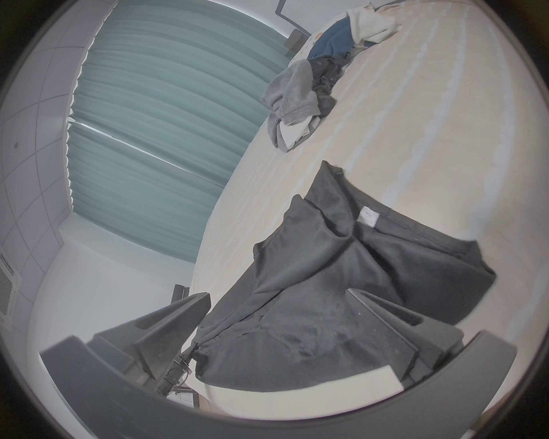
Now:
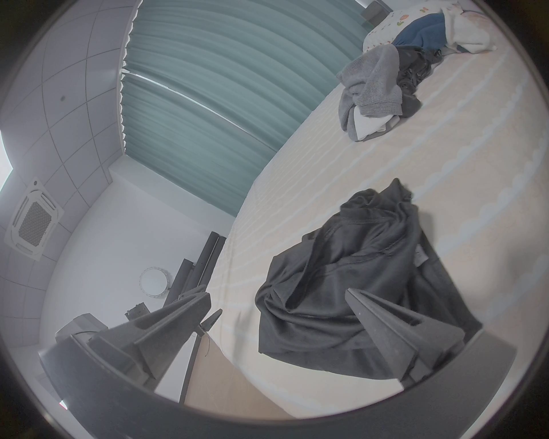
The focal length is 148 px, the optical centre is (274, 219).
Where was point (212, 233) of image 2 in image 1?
[176, 286]
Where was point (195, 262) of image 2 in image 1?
hidden
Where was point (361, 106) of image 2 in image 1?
[283, 117]
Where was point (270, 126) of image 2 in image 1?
[214, 164]
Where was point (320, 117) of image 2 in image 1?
[256, 144]
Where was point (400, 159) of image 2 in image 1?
[326, 149]
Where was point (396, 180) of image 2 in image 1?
[324, 162]
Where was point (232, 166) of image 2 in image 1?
[183, 211]
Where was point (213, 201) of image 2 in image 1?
[170, 251]
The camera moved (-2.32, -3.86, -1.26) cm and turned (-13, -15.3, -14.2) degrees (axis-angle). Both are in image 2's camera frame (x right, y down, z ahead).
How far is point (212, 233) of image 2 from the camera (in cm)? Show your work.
Same point in image 1: (176, 286)
Lens distortion: too large to triangulate
Depth by eye: about 246.1 cm
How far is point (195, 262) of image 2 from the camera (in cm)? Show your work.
Same point in image 1: hidden, so can't triangulate
Depth by eye: about 223.5 cm
